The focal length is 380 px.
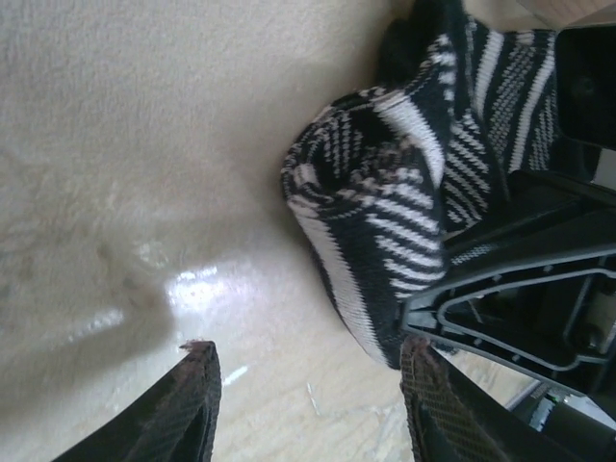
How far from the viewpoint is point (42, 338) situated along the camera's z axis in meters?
0.084

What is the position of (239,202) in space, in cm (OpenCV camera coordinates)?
(-1.8, -0.7, 10.7)

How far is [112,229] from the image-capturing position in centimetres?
8.7

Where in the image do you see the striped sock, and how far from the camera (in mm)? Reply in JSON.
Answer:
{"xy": [385, 221], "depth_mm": 97}

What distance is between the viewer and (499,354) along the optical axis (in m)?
0.131

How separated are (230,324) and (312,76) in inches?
3.12

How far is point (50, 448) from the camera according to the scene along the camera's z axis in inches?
3.60

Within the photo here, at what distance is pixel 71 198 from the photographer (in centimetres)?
8.0

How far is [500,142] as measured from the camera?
171mm

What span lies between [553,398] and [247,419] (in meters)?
0.397

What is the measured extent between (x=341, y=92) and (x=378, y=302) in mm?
67

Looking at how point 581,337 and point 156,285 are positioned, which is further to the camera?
point 581,337

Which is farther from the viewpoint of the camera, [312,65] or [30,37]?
[312,65]

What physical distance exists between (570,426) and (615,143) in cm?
37.5

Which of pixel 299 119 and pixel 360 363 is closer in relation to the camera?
pixel 299 119

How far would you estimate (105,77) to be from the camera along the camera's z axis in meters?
0.078

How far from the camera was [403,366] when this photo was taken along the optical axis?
0.092 meters

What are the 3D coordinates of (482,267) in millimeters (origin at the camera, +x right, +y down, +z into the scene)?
(56, 12, 118)
